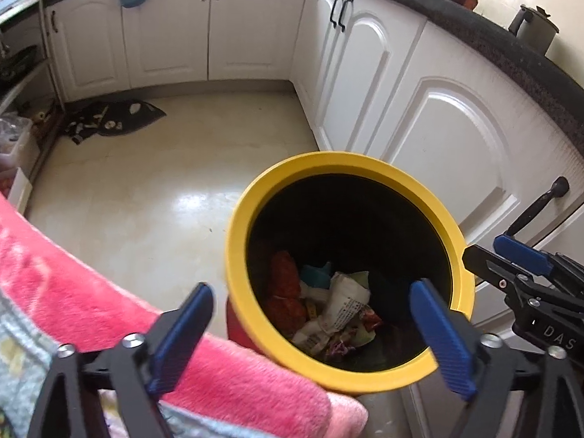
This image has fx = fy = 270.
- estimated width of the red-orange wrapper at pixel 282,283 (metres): 0.055
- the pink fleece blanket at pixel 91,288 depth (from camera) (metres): 0.136
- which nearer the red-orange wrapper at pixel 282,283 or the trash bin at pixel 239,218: trash bin
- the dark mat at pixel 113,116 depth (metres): 0.984
